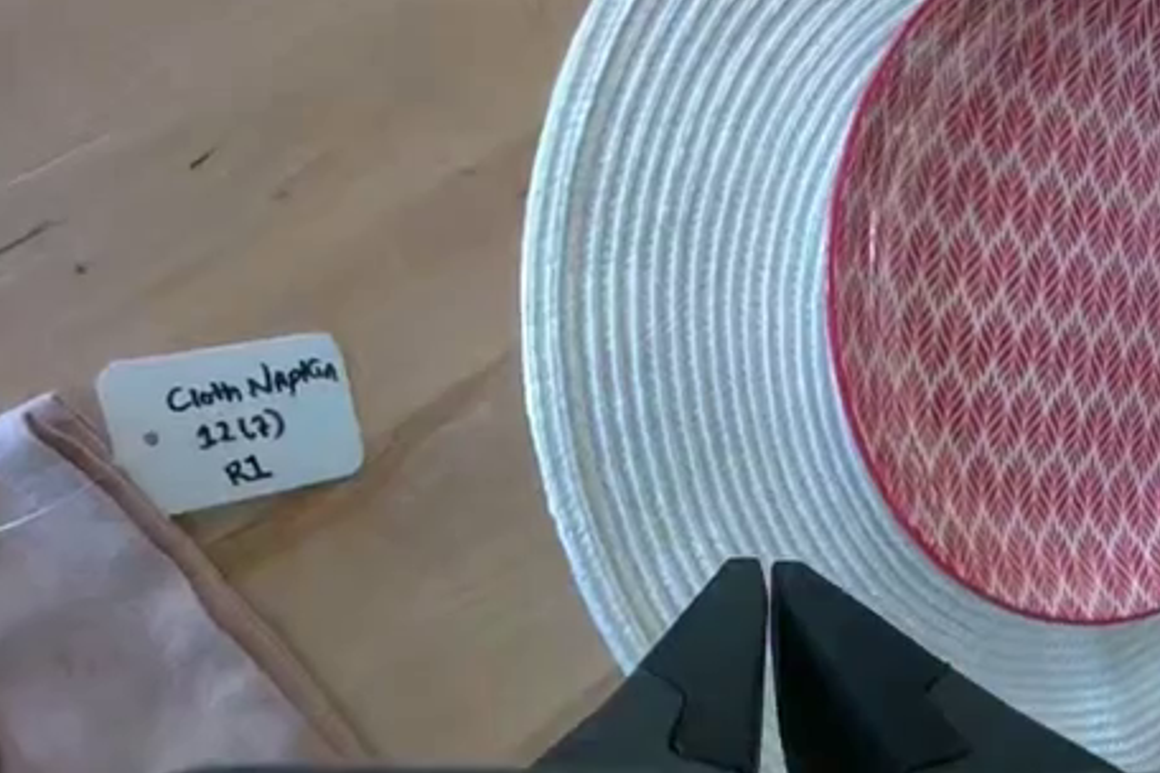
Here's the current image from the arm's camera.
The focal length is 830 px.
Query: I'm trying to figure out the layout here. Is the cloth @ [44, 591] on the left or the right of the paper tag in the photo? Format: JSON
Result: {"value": "left"}
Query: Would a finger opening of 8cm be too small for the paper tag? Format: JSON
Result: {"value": false}
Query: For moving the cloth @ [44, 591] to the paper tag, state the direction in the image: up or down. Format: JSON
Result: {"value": "up"}
